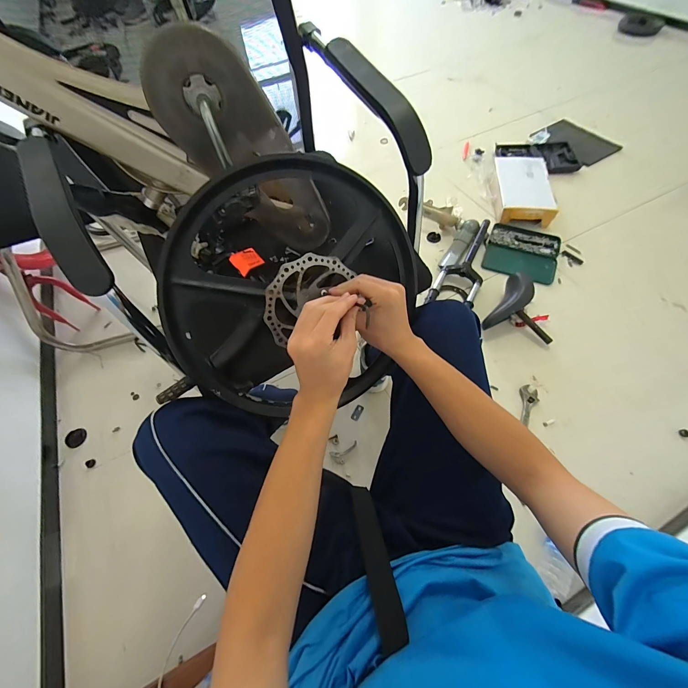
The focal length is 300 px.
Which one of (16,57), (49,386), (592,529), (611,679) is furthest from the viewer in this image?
(49,386)

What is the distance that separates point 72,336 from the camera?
1068 mm

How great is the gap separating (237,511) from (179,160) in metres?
0.512

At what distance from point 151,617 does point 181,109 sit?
39.48 inches

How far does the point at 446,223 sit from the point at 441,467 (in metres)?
1.048

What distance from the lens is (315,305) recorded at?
0.346 m

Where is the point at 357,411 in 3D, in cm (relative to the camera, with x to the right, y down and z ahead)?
(3.8, 19.9, 88.9)

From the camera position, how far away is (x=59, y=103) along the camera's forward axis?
0.396m

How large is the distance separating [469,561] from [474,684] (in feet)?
0.486

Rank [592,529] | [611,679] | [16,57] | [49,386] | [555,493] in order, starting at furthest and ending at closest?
[49,386]
[16,57]
[555,493]
[592,529]
[611,679]

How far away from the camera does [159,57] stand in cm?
36.1

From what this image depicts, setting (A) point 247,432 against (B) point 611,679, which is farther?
(A) point 247,432

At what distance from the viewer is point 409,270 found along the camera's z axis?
54.8 cm

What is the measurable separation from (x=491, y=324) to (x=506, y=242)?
446 mm

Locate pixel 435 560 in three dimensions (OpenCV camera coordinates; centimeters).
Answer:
(11.5, 27.3, 38.1)

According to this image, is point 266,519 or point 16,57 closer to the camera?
point 266,519

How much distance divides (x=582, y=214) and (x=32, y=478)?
2.338 m

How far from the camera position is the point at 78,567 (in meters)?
0.725

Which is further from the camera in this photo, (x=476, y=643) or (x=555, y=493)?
(x=555, y=493)

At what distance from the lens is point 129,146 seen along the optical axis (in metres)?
0.442

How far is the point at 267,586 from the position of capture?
0.883ft

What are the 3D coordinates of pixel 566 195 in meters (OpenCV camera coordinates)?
(1.079, -0.723, 1.471)

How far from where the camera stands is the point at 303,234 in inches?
23.10
